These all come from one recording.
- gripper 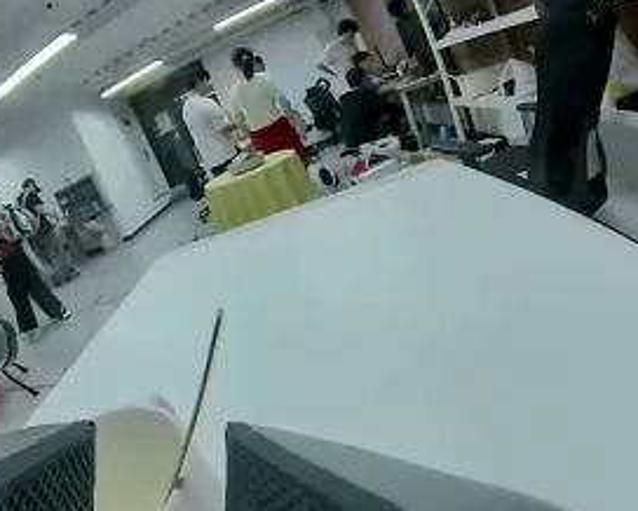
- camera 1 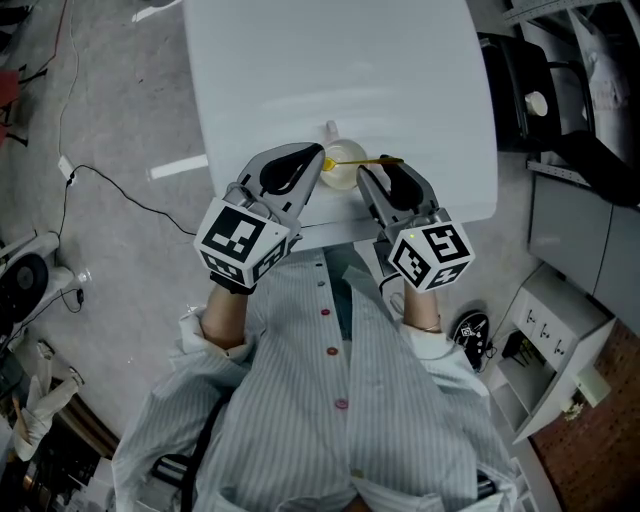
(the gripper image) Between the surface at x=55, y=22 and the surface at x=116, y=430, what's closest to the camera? The surface at x=116, y=430.
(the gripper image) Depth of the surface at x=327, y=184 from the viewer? 11.2 ft.
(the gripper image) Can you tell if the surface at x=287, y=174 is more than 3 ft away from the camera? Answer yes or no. Yes.
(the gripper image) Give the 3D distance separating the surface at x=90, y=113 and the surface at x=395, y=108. 12.8 ft.
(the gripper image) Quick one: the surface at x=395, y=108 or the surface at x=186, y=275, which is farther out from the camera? The surface at x=395, y=108.
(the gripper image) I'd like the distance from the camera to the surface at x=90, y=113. 12.7 ft.
